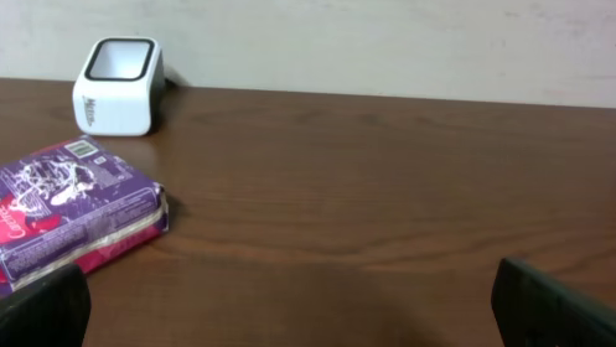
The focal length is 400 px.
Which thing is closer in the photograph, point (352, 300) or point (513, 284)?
point (513, 284)

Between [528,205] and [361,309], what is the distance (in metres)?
0.225

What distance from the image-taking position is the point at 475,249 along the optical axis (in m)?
0.353

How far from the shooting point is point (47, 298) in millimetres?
79

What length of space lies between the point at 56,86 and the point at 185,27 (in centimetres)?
22.2

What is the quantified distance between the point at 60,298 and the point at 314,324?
219 millimetres

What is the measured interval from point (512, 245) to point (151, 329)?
0.298m

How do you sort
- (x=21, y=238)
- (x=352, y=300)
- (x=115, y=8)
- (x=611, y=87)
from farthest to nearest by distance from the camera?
1. (x=611, y=87)
2. (x=115, y=8)
3. (x=352, y=300)
4. (x=21, y=238)

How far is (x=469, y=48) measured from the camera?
590mm

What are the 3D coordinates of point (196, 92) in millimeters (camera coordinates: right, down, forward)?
(-169, -123, 594)

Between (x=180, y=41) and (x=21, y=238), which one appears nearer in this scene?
(x=21, y=238)

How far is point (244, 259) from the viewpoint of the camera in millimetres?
323

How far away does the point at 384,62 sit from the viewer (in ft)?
1.964

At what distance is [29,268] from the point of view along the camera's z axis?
250 millimetres

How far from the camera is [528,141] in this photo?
525mm

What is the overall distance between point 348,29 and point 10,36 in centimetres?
50.4

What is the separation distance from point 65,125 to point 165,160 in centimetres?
16.5

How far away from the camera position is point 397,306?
0.976 feet

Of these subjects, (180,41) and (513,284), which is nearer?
(513,284)

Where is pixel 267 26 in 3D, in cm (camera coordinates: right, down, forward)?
(-5.9, -21.1, 56.5)

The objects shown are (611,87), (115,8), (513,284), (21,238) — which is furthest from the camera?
(611,87)

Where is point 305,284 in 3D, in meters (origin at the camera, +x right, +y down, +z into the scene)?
(-0.002, 0.083, 0.308)

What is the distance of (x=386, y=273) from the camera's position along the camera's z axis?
324 millimetres
